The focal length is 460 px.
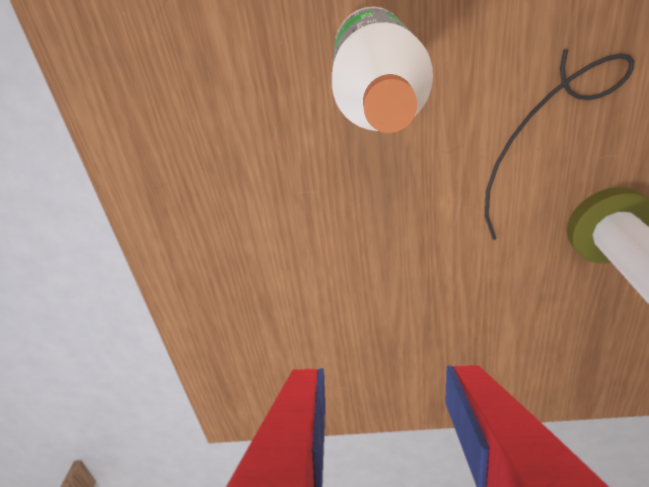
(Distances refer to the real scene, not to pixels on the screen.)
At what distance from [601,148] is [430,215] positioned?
188 mm

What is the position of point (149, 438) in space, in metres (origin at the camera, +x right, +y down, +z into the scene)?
(-0.707, 0.789, 1.843)

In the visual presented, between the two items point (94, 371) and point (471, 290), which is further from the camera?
point (94, 371)

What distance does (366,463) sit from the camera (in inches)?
74.09

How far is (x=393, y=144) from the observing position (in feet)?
1.584

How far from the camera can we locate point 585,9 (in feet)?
1.348

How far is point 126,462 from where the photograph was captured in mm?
1933

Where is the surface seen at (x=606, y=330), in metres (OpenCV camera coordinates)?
(0.377, 0.116, 0.608)

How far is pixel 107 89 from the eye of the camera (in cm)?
46.2

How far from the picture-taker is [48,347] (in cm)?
158.8

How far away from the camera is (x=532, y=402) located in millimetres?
687

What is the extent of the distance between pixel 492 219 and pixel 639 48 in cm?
21.0

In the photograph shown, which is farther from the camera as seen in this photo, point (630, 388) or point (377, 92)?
point (630, 388)

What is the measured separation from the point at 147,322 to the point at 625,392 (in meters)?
1.329

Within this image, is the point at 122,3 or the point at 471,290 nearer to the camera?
the point at 122,3

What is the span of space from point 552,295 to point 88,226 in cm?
123.0

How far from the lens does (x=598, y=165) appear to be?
19.21 inches
